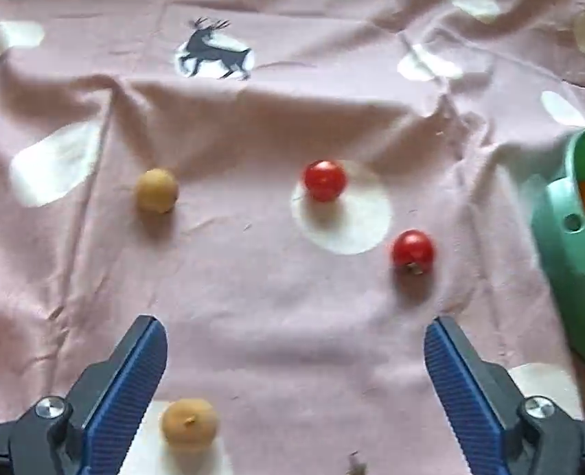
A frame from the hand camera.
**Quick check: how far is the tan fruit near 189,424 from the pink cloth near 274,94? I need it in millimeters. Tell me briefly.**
Somewhere around 214 mm.

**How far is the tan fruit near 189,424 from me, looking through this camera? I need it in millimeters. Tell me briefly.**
It's 169 mm away.

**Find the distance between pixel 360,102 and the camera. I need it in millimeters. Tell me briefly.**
290 mm.

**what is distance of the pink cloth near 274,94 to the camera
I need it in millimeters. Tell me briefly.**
Looks like 279 mm.

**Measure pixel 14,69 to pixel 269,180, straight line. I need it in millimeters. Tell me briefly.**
Roughly 230 mm.

